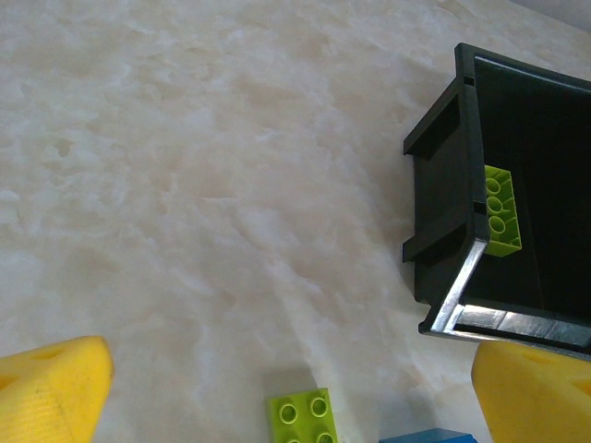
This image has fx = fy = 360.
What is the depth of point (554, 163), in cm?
28.6
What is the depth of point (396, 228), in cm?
26.2
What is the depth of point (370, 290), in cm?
23.9
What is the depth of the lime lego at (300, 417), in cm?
18.6
